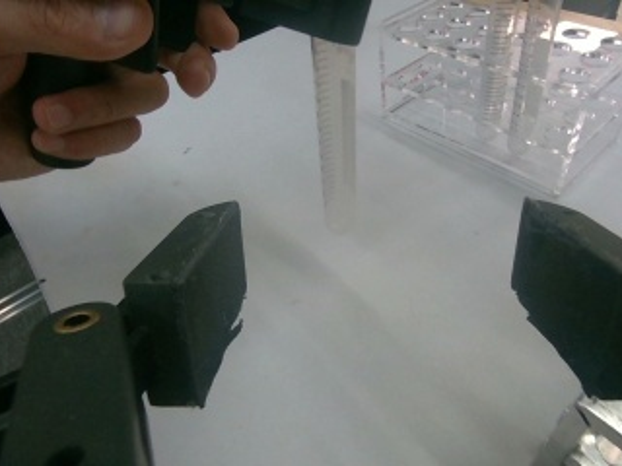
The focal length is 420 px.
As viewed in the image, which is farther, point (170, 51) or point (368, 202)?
point (368, 202)

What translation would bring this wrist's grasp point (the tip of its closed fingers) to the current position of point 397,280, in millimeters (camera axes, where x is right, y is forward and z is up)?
(29, 119, -18)

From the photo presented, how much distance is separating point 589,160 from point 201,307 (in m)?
0.282

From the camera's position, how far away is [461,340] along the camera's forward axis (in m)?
0.200

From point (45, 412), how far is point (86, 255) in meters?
0.256

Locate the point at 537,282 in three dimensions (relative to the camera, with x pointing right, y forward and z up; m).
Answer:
(0.051, 0.090, -0.011)

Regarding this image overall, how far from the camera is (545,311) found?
8.7cm

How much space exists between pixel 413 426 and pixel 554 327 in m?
0.113

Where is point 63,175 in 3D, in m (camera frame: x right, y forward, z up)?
(-0.195, 0.351, 0.045)

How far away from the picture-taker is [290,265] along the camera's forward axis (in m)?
0.251

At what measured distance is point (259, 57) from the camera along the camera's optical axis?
0.453 m

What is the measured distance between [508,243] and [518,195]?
0.044 metres

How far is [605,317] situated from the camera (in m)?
0.070

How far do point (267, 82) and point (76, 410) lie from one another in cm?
39.3

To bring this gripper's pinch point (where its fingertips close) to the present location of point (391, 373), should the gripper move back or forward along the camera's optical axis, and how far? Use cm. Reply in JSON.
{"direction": "forward", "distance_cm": 8.4}

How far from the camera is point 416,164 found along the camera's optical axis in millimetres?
295

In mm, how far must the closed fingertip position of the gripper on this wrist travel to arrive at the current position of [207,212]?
46

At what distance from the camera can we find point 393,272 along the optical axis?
0.235 meters

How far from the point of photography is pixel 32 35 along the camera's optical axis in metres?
0.131

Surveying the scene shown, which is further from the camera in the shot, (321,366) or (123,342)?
(321,366)

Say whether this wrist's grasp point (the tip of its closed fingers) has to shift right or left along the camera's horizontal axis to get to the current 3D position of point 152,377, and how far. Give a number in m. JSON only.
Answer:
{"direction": "left", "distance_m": 0.047}

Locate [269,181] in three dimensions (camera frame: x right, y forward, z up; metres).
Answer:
(-0.029, 0.307, 0.037)

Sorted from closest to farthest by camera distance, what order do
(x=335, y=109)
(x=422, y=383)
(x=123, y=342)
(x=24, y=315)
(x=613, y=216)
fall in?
(x=123, y=342), (x=335, y=109), (x=422, y=383), (x=613, y=216), (x=24, y=315)

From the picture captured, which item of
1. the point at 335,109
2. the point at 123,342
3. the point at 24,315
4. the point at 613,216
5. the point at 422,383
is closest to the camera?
the point at 123,342

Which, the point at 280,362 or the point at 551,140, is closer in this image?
the point at 280,362

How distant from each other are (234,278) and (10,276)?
58.61 inches

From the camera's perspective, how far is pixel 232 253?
0.311 feet
